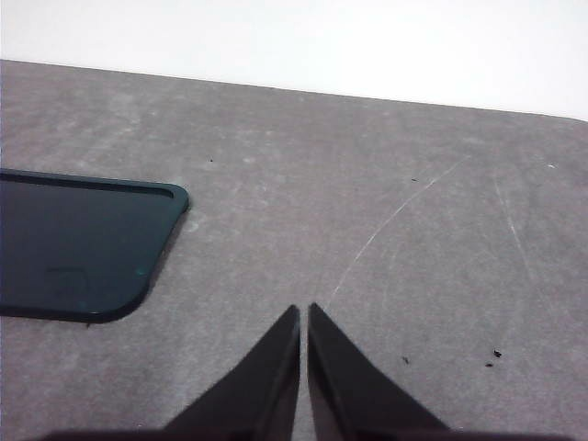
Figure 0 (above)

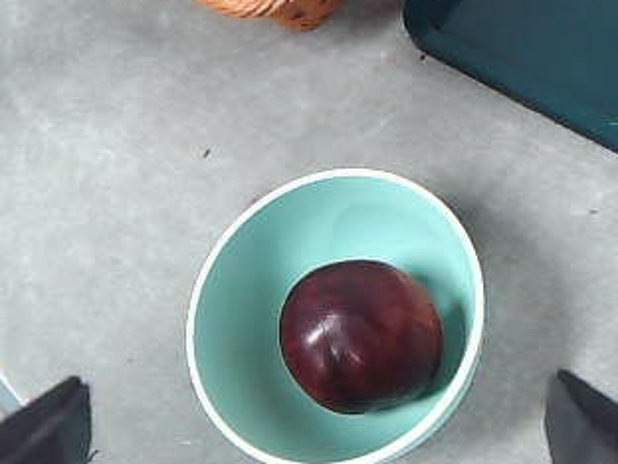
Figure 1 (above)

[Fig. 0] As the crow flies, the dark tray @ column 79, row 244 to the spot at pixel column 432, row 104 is 596 millimetres.
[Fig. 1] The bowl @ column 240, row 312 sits 377 millimetres from the camera.
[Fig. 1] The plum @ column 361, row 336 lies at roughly 328 millimetres from the camera.
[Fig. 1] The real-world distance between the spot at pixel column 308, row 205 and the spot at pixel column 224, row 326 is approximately 61 millimetres.
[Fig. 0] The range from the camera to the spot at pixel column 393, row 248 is 352 millimetres.
